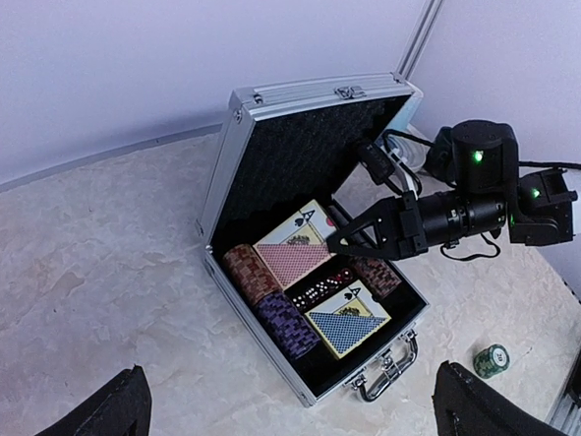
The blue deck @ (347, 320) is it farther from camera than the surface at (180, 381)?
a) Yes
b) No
a) Yes
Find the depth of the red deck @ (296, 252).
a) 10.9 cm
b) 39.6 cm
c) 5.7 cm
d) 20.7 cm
b) 39.6 cm
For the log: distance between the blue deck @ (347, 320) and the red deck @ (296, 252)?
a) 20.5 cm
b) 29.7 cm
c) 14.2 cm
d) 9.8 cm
d) 9.8 cm
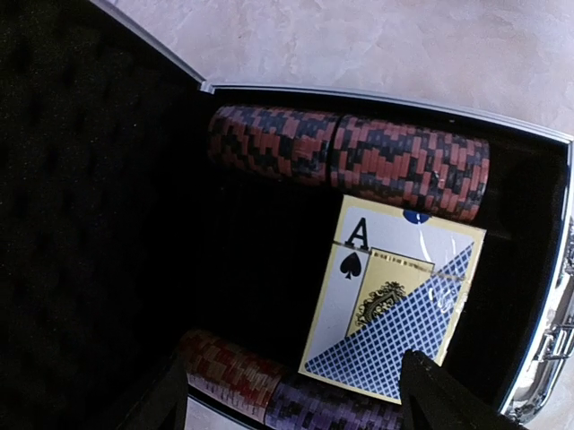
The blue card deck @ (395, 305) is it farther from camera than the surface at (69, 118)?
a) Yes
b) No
a) Yes
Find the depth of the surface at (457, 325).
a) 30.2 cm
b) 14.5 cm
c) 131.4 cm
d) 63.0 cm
b) 14.5 cm
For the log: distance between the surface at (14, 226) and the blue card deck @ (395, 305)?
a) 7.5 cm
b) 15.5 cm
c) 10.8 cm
b) 15.5 cm
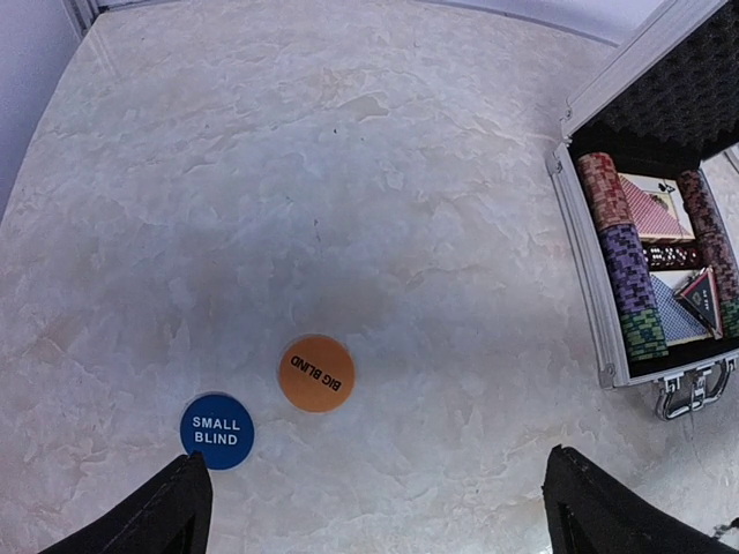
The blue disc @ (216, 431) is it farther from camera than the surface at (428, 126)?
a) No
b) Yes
a) No
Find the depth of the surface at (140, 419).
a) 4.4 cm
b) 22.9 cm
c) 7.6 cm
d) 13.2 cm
b) 22.9 cm
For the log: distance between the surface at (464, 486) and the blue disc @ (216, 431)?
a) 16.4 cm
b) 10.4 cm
a) 16.4 cm
